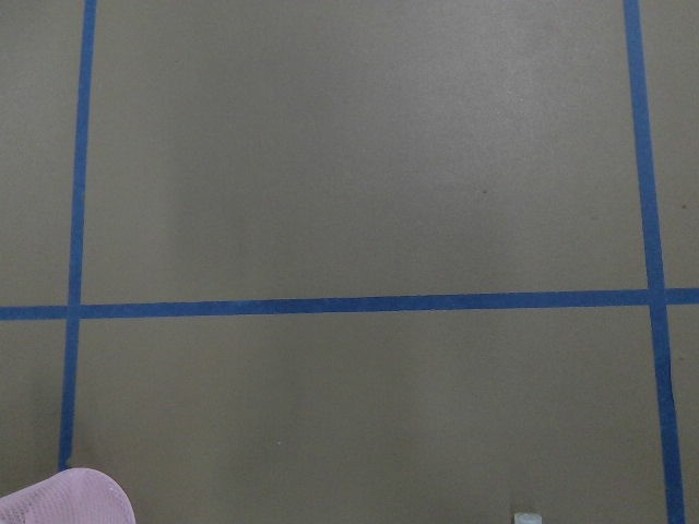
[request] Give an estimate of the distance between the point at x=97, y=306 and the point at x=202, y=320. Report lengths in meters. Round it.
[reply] 0.08 meters
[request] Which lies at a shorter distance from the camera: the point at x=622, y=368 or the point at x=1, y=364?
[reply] the point at x=622, y=368
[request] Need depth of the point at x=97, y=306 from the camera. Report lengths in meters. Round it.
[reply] 0.36 meters
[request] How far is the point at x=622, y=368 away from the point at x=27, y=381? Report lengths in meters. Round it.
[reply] 0.40 meters
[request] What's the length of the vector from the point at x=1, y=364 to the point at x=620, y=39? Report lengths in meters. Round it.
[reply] 0.49 meters
